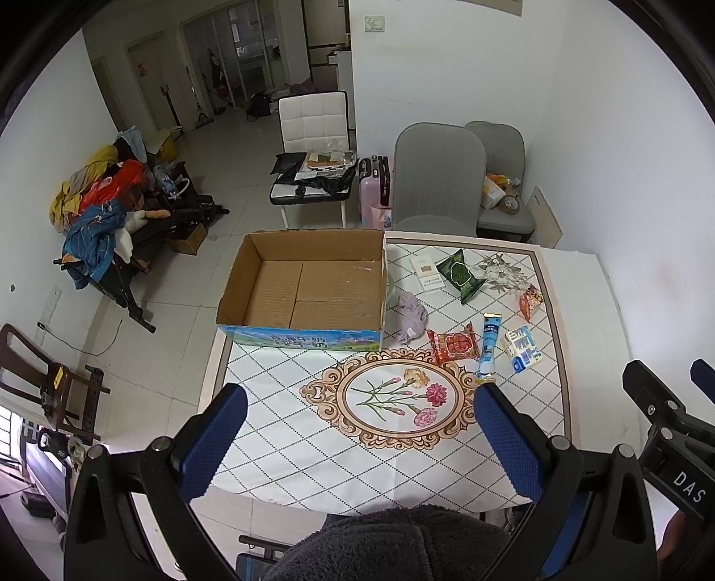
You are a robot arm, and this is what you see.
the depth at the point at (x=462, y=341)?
60.0 cm.
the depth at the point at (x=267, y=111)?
312.6 cm.
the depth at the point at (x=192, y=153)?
283.9 cm.
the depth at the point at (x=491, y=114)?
112.0 cm.
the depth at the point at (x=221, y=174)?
240.6 cm.
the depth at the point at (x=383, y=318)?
53.6 cm.
